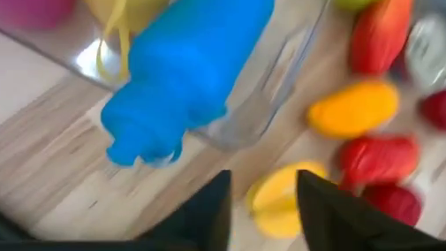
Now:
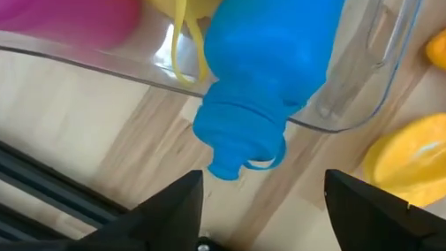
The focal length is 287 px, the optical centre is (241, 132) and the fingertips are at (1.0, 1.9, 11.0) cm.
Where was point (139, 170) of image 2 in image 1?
[21, 162]
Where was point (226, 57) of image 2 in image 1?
[148, 58]
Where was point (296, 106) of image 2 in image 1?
[199, 119]
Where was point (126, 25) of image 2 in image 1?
[56, 14]
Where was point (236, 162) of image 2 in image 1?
[134, 151]
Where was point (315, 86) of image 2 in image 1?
[217, 110]
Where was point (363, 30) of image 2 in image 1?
[261, 84]
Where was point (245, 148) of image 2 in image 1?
[147, 139]
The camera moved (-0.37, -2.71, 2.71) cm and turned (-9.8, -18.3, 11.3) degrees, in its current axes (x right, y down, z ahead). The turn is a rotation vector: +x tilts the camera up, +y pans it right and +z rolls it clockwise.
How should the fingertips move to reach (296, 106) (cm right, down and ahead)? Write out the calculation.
Match in image 1: (199, 119)
Lens distortion: small
Without the rotation = (199, 119) rotated by (9.8, 18.3, -11.3) degrees = (284, 68)
Shift in y = 68 - 106 = -38 px
Pixels from centre = 68 - 132 = -64 px
Depth = (focal length * move down - pixels from centre * move ahead) / shift = (287 * (-2.71) - (-64) * 2.71) / (-38) = (-777.77 - (-173.44)) / (-38) = -604.33 / (-38) = 15.9 cm
Right of the camera = (x - centre x) * depth / focal length = (296 - 241) * 15.9 / 287 = 3.0 cm
Down from the camera = (y - centre y) * depth / focal length = (106 - 132) * 15.9 / 287 = -1.4 cm
From the fingertips = (right, down, depth) - fingertips = (3.0, -1.4, 15.9) - (1.0, 1.9, 11.0) = (2.0, -3.3, 4.9) cm
Is that point where the fingertips would close? no
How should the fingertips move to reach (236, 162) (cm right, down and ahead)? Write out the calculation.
Match in image 1: (134, 151)
Lens distortion: small
Without the rotation = (134, 151) rotated by (9.8, 18.3, -11.3) degrees = (231, 113)
Shift in y = 113 - 162 = -49 px
Pixels from centre = 113 - 132 = -19 px
Depth = (focal length * move down - pixels from centre * move ahead) / shift = (287 * (-2.71) - (-19) * 2.71) / (-49) = (-777.77 - (-51.49)) / (-49) = -726.28 / (-49) = 14.8 cm
Right of the camera = (x - centre x) * depth / focal length = (236 - 241) * 14.8 / 287 = -0.3 cm
Down from the camera = (y - centre y) * depth / focal length = (162 - 132) * 14.8 / 287 = 1.5 cm
From the fingertips = (right, down, depth) - fingertips = (-0.3, 1.5, 14.8) - (1.0, 1.9, 11.0) = (-1.3, -0.4, 3.8) cm
Is that point where the fingertips would close? no
